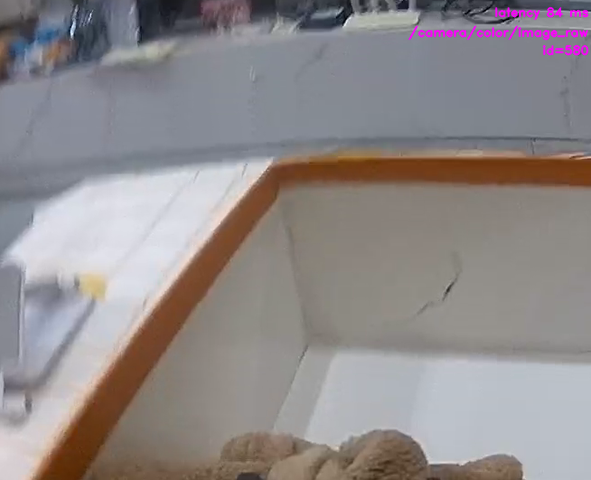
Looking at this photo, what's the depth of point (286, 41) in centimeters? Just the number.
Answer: 168.2
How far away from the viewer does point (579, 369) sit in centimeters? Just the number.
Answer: 30.7
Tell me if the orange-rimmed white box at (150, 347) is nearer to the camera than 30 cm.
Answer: yes
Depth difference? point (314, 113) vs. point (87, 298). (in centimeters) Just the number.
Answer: 130.2
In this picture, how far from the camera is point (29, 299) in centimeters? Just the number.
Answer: 43.9
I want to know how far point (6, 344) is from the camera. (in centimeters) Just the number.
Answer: 36.5
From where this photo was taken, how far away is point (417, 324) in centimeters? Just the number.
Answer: 33.6
